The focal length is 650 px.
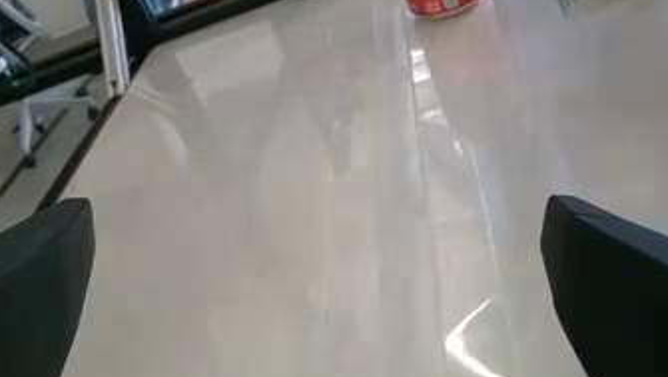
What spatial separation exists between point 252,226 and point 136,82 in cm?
37.8

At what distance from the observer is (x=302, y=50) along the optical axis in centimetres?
61.4

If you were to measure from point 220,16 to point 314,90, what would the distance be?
0.293m

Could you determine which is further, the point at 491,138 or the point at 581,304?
the point at 491,138

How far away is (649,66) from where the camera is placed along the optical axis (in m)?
0.402

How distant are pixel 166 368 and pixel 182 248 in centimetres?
9.9

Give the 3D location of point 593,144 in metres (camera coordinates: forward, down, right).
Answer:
(0.365, -0.025, 0.139)

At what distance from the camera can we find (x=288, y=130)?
1.650ft

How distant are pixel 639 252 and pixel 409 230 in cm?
27.7

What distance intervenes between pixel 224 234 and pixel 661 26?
313mm

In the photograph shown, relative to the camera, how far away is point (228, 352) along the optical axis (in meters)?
0.341

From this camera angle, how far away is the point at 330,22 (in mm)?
643

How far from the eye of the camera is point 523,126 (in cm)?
39.7

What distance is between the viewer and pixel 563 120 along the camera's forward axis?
1.279 feet

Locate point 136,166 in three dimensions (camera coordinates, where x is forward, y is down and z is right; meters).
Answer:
(0.550, -0.019, -0.172)

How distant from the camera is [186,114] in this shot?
60.1 cm

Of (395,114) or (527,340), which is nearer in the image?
(527,340)

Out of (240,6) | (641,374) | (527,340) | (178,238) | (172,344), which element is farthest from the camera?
(240,6)

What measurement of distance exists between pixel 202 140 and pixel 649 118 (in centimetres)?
33.3

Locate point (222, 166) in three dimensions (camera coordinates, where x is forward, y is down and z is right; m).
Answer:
(0.494, -0.017, -0.087)

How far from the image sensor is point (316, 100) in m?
0.526

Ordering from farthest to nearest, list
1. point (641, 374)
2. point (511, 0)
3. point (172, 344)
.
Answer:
point (511, 0), point (172, 344), point (641, 374)

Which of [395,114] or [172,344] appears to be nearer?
[172,344]
